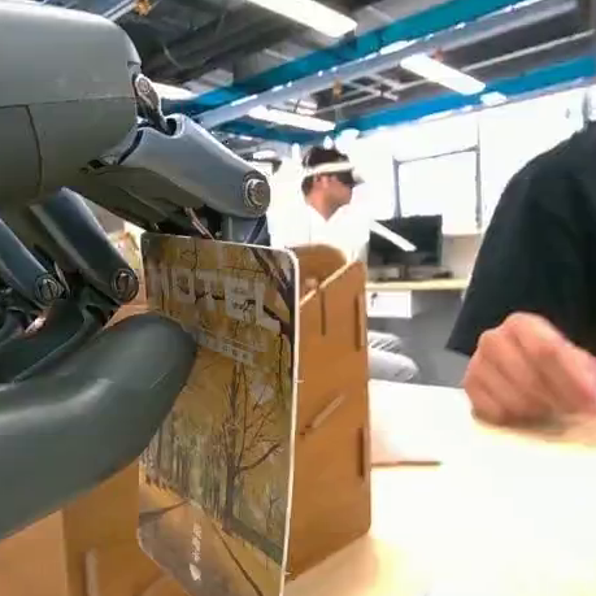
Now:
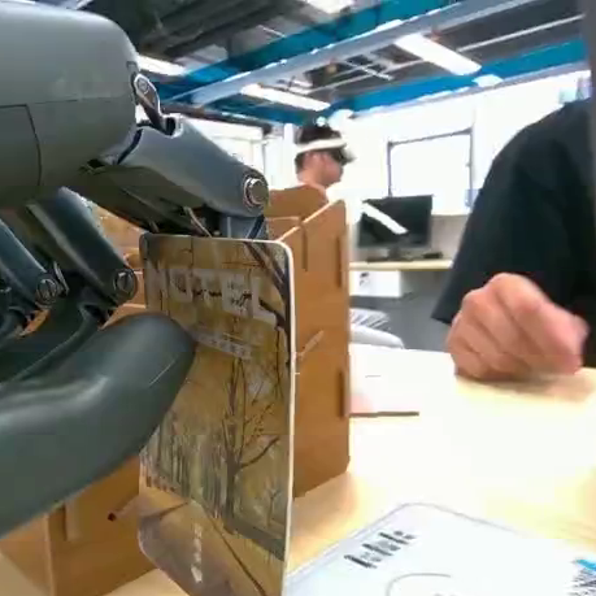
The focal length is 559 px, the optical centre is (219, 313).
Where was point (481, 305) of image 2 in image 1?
[497, 347]
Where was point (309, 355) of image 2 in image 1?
[329, 418]
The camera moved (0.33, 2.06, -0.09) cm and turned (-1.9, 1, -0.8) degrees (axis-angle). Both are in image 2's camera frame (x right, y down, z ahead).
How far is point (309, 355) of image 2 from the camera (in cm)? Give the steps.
Same point in image 1: (329, 418)
Lens distortion: small
Corrected for the turn = (329, 418) rotated by (1.9, -1, 0.8) degrees = (317, 400)
Disparity in y = 400 - 355 = 45 px
Pixels from centre = 400 - 313 = 87 px
Depth = (focal length × move down - pixels from centre × move ahead) / disparity = (559 × 2.06 - 87 × (-0.09)) / 45 = (1151.54 - (-7.83)) / 45 = 1159.37 / 45 = 25.8 cm
